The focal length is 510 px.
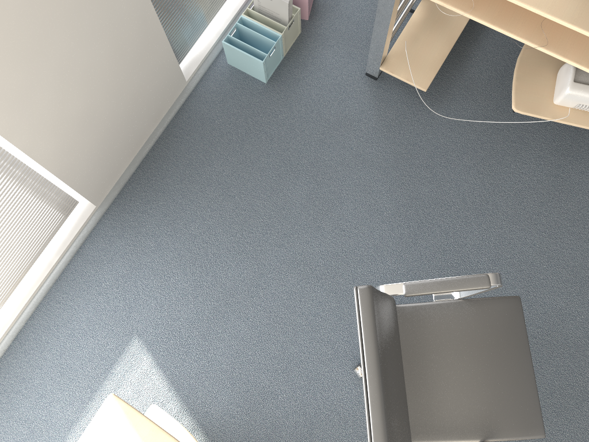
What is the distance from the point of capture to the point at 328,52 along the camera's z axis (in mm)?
2773

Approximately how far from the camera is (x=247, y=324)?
2.39 m

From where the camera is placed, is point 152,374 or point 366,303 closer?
point 366,303

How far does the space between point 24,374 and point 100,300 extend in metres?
0.47

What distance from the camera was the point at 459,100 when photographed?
2.67 metres

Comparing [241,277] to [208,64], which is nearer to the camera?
[241,277]

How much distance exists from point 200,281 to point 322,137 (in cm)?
96

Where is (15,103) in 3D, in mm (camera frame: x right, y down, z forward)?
(-949, -398, 1734)

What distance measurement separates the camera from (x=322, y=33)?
2.81 m

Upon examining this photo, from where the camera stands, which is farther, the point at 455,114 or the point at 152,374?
the point at 455,114

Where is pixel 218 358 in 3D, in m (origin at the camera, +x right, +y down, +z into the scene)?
(-0.35, 0.63, 2.35)

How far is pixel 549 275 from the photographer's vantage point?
94.7 inches

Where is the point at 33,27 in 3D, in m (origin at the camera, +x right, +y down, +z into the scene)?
(-0.84, -0.62, 1.64)

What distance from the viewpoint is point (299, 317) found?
94.1 inches

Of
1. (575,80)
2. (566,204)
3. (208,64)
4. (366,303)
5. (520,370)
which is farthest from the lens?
(208,64)

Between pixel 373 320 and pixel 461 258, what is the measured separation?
1.24 meters

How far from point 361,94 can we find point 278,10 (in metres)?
0.60

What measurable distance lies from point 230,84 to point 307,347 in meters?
1.43

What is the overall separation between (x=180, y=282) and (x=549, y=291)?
68.6 inches

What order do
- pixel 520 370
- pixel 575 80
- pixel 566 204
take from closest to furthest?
pixel 520 370 < pixel 575 80 < pixel 566 204

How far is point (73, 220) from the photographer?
250 centimetres

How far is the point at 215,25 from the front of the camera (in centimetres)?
278

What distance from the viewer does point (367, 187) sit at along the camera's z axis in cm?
255
